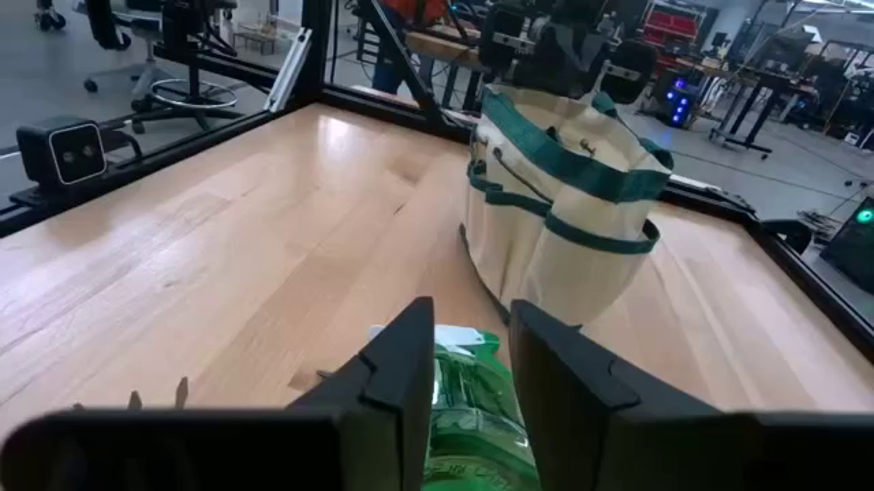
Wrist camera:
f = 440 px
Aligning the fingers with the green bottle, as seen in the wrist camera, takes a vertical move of 96 mm down.
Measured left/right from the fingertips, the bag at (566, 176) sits 70 mm right.
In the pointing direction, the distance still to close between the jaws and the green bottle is 48 mm.
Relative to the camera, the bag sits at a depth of 272 mm.
